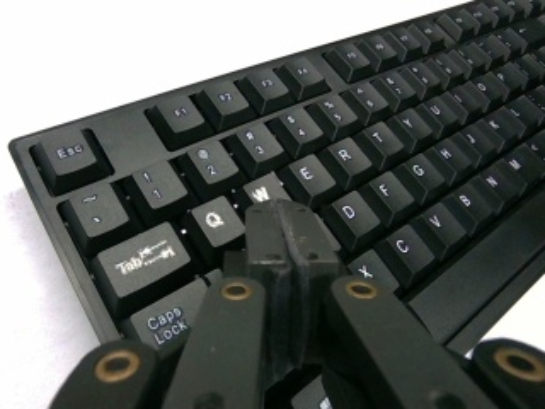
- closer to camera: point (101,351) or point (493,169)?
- Point (101,351)
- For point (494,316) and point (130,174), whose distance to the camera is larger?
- Point (494,316)
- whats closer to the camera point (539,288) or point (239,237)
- Point (239,237)
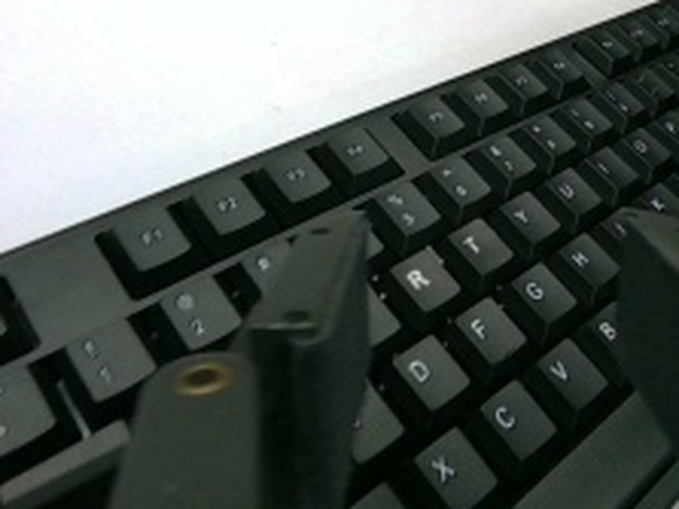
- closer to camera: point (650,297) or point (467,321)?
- Point (650,297)
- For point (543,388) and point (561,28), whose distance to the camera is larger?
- Point (561,28)
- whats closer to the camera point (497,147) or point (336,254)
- Point (336,254)
